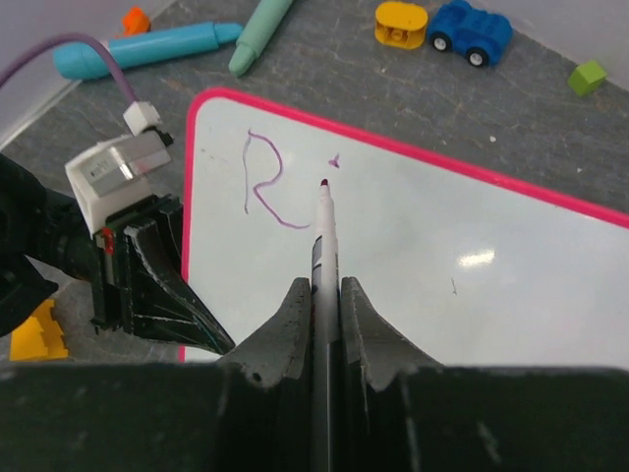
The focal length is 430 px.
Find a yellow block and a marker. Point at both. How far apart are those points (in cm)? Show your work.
Yellow block: at (397, 25), depth ≈ 50.8 cm
Marker: at (140, 49), depth ≈ 52.8 cm
Difference across the image ≈ 32.0 cm
Depth difference = 52.8 − 50.8 = 2.0 cm
Straight-line distance = √(difference across the image² + depth difference²) = √(32.0² + 2.0²) = 32.1 cm
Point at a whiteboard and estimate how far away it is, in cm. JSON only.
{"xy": [516, 275], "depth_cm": 23.1}
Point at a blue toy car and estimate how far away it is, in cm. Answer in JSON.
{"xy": [469, 31], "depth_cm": 49.4}
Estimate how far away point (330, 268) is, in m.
0.144
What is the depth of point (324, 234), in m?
0.161
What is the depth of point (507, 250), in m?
0.228
